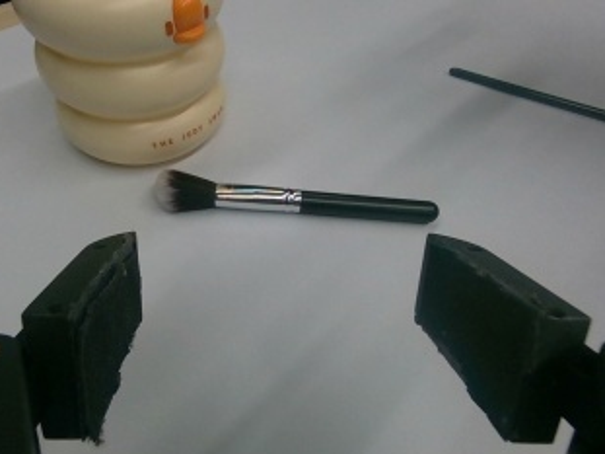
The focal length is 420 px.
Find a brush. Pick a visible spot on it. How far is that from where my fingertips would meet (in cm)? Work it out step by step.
Where the fingertips would meet: pixel (279, 262), depth ≈ 11.4 cm
Brush: pixel (187, 191), depth ≈ 22.4 cm
Ahead = object depth − fingertip depth = 22.4 − 11.4 = 11.0 cm
Right of the fingertips ≈ -3.9 cm
Down from the fingertips ≈ -3.0 cm
Straight-line distance = √(ahead² + right² + down²) = √(11.0² + (-3.9)² + (-3.0)²) = 12.1 cm
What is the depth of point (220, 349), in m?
0.184
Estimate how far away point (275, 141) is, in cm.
26.9
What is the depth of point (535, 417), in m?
0.072
